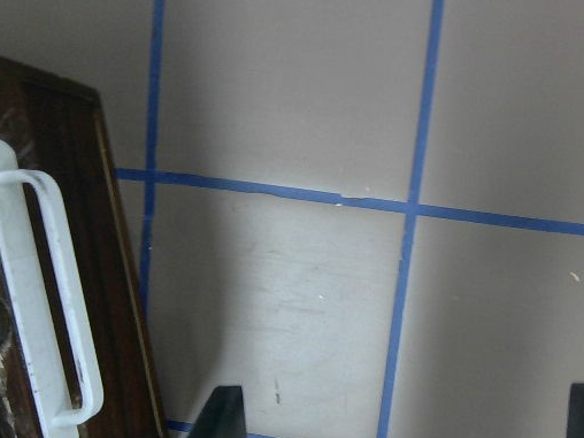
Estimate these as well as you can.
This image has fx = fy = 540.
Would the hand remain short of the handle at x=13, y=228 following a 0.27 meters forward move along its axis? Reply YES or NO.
NO
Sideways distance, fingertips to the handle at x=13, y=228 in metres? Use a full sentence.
The side-to-side move that centers the gripper on the handle at x=13, y=228 is 0.227 meters to the left.
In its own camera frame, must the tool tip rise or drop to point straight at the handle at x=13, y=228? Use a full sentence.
To face the handle at x=13, y=228 head-on, the arm should shift in its camera frame up.
